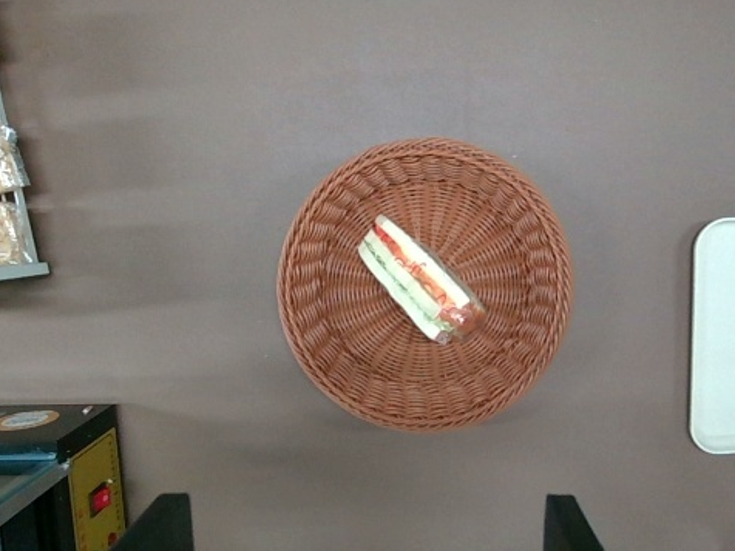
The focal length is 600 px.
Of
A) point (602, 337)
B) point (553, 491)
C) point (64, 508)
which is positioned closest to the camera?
point (64, 508)

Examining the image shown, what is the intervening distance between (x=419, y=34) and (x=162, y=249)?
0.335 metres

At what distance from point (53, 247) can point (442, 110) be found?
0.418 metres

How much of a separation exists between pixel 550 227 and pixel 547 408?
0.204 metres

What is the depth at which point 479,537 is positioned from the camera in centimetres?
64.0

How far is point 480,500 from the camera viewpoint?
0.637 meters

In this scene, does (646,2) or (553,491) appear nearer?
(646,2)

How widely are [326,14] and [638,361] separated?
476 millimetres

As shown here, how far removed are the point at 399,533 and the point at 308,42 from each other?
0.522 metres

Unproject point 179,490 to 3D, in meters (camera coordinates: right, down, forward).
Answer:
(-0.217, 0.250, 0.699)

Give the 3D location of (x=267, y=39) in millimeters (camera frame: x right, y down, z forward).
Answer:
(-95, -229, 606)

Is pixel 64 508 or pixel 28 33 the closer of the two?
pixel 64 508

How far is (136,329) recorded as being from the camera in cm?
64.4

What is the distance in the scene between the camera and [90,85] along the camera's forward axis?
2.032ft

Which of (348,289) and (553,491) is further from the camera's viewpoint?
(553,491)

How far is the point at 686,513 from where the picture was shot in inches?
24.59

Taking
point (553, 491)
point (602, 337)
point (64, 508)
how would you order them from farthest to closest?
point (553, 491)
point (602, 337)
point (64, 508)

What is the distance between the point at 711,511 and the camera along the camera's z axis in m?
0.622

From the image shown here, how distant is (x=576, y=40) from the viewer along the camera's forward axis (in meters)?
0.587

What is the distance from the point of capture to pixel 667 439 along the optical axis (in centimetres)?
61.8

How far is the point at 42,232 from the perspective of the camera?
637 millimetres

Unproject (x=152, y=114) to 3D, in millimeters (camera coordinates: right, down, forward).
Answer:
(-211, -157, 620)

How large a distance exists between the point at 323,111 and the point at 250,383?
29.0 cm
